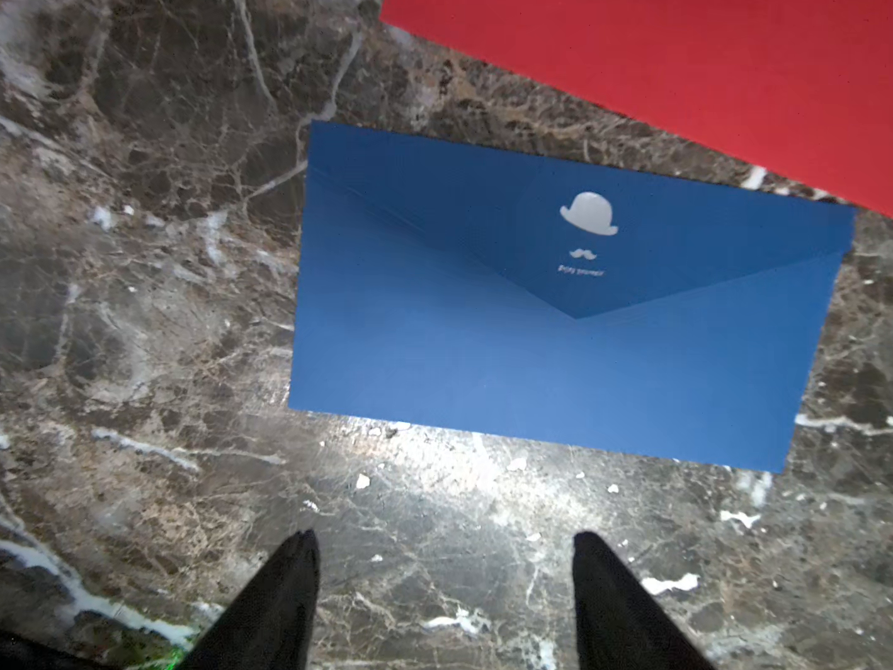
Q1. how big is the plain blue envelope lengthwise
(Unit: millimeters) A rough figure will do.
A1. Roughly 220 millimeters

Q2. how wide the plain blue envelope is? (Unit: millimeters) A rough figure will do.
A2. Roughly 109 millimeters

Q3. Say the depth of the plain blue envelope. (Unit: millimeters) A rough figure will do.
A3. Roughly 175 millimeters

